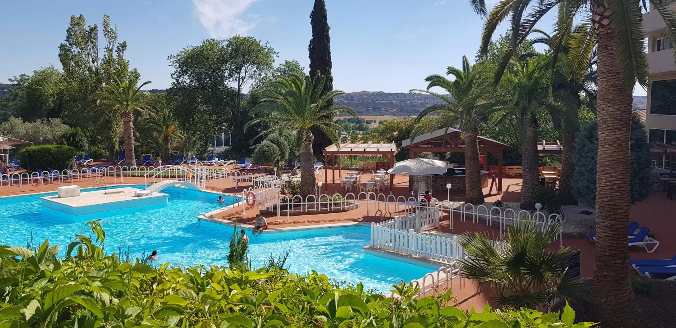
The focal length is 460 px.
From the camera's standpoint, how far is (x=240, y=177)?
24.8 m

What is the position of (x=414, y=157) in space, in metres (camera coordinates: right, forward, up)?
(3.85, 23.00, 0.33)

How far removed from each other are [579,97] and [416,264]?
1133 cm

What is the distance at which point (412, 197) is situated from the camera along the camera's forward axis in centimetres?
1717

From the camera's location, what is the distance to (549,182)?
850 inches

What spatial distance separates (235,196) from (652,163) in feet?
70.2

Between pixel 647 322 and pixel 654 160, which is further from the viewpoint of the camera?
pixel 654 160

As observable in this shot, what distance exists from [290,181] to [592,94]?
40.6ft

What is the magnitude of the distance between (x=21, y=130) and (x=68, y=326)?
3911cm

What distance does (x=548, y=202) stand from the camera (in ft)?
50.5

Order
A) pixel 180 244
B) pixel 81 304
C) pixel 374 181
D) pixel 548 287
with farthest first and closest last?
pixel 374 181 → pixel 180 244 → pixel 548 287 → pixel 81 304

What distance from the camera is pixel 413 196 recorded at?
17.9 m

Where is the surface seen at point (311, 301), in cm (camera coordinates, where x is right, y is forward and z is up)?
(-16, 280, -84)

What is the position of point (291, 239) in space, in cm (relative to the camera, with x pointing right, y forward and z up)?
(-155, 1522, -250)

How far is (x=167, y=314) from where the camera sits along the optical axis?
2.44 metres

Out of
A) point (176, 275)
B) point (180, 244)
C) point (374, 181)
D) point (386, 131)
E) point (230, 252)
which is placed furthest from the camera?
point (386, 131)

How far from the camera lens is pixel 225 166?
34.2 metres

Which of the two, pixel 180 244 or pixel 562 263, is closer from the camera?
pixel 562 263

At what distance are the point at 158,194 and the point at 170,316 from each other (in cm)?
2093

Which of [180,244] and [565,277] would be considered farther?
[180,244]

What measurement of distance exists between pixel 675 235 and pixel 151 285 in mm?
14857

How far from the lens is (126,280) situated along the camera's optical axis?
3010 mm

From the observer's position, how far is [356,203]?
1950 centimetres
